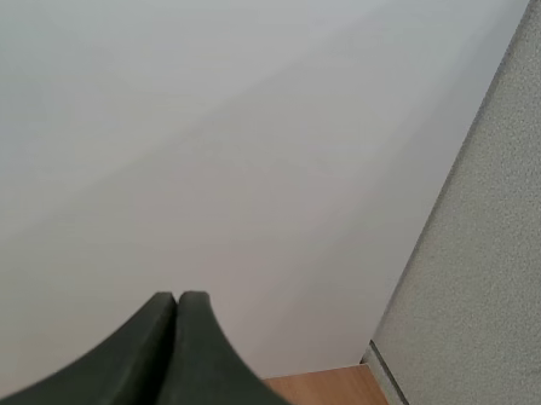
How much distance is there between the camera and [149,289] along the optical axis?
511 millimetres

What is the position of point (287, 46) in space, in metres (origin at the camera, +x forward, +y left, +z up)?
(0.387, -0.014, 0.130)

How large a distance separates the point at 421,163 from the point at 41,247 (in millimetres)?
402

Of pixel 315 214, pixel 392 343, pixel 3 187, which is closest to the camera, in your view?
pixel 3 187

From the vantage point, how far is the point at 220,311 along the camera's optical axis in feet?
1.867

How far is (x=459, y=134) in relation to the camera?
0.514m

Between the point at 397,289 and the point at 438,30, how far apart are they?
0.357 metres

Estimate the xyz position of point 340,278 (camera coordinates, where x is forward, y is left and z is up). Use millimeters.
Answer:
(602, -87, -95)

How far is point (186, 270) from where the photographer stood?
510 millimetres

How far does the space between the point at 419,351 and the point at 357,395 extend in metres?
0.129

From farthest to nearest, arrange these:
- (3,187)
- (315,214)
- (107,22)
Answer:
(315,214)
(3,187)
(107,22)

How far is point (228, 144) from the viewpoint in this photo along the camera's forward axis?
1.403 ft

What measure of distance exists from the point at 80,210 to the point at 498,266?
0.420 meters

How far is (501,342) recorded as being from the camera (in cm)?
50.3

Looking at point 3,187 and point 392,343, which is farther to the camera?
point 392,343

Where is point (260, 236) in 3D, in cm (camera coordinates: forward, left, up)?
(51.3, 1.1, -3.6)

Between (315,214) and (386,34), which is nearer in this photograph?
(386,34)

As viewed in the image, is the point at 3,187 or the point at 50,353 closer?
the point at 3,187

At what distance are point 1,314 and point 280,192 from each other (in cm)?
31.6

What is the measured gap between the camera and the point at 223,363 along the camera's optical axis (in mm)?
78

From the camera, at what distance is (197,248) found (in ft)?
1.628

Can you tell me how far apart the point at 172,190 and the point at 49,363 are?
27.8 cm

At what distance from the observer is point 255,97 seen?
16.01 inches
